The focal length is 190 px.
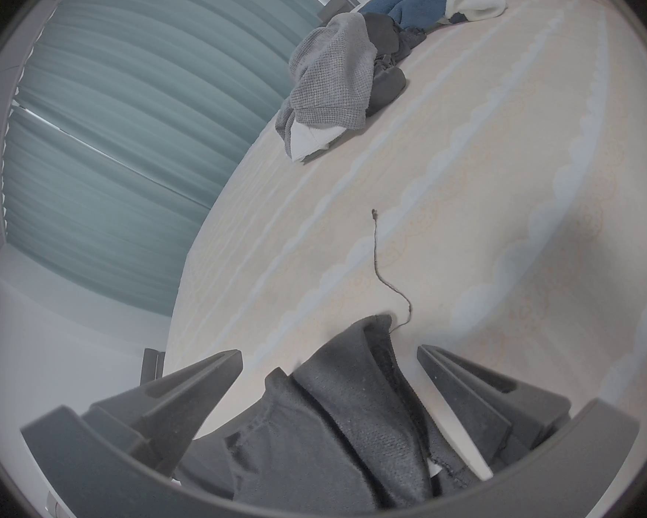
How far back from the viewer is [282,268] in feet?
0.666

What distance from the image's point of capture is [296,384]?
118 millimetres

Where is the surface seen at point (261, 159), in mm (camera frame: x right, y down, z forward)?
(-191, -302, 532)

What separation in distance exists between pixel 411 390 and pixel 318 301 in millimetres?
89

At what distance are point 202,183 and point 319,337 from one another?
61.77 inches

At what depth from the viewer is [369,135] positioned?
18.1 centimetres

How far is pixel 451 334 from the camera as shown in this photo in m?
0.079

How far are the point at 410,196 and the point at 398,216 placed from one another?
0.65 inches

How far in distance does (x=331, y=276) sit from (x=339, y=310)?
0.029m

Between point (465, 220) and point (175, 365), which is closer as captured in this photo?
point (465, 220)

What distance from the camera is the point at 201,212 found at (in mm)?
1394

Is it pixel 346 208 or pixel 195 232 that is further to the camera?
pixel 195 232

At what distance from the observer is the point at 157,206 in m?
1.223

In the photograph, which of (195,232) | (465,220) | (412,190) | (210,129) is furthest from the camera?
(195,232)

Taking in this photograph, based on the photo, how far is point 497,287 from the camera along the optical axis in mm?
70

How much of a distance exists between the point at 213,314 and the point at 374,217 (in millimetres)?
344

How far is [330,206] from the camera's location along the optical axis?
0.183 m

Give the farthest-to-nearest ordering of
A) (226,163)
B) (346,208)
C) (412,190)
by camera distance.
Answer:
(226,163) > (346,208) > (412,190)

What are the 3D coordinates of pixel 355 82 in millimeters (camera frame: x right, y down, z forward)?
(34, -186, 157)

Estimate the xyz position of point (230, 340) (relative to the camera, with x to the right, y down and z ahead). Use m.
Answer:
(-0.129, 0.113, 0.239)

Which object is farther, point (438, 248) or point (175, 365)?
point (175, 365)

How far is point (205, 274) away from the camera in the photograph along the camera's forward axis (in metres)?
0.510

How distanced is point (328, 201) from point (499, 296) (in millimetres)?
161
